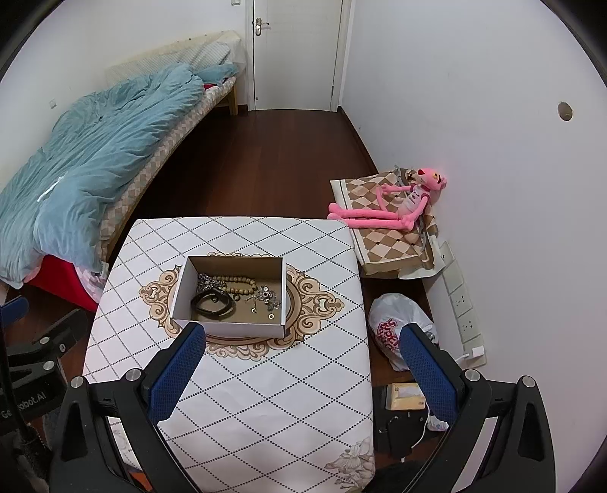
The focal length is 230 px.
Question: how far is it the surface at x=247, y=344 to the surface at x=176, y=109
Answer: approx. 108.4cm

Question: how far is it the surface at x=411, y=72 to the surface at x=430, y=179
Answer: approx. 59.4cm

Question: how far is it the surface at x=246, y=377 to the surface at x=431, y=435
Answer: approx. 75.5cm

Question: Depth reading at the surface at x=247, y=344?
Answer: approx. 37.3cm

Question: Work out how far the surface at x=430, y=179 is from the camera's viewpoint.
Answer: approx. 70.4cm

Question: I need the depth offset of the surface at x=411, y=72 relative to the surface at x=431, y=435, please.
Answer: approx. 17.5cm

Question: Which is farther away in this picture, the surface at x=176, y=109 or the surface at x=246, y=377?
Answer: the surface at x=176, y=109

